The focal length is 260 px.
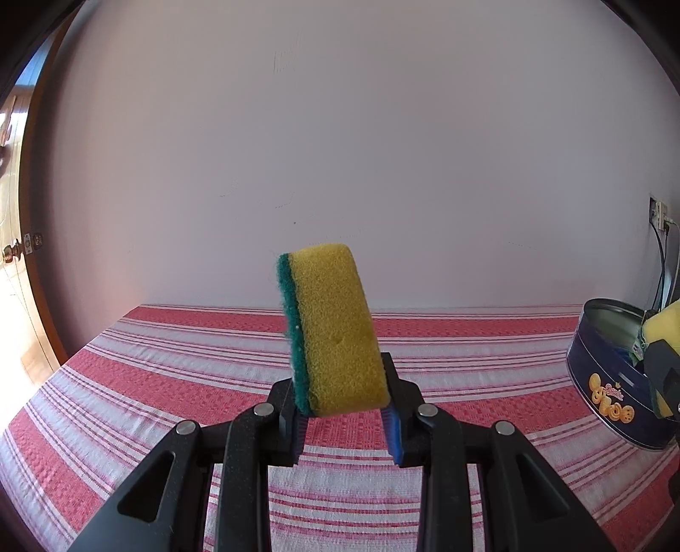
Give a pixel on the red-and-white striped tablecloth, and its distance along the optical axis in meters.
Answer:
(170, 374), 0.246 meters

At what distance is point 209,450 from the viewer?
61 millimetres

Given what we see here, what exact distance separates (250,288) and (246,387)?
7.94 inches

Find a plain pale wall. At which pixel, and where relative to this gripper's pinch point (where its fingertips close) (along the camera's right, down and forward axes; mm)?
[340, 128], offset (-3, -260, 179)

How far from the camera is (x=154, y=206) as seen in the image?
1.178 ft

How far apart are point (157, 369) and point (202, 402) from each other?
0.097 m

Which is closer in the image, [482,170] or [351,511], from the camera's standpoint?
[351,511]

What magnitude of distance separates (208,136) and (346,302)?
39.7cm

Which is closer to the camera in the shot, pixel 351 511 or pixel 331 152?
pixel 351 511

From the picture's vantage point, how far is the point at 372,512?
0.402 feet

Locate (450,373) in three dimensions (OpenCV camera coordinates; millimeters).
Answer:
(114, 87, 253)

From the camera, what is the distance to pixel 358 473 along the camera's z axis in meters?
0.153

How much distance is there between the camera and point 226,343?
0.313m

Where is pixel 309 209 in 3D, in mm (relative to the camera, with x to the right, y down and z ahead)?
(-47, -117, 356)

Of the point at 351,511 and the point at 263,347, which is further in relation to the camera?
the point at 263,347

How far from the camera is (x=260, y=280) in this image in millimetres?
400

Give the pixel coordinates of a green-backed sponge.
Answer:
[336, 331]

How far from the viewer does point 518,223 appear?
0.342 metres

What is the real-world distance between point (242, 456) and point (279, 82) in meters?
0.421

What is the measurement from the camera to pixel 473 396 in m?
0.217
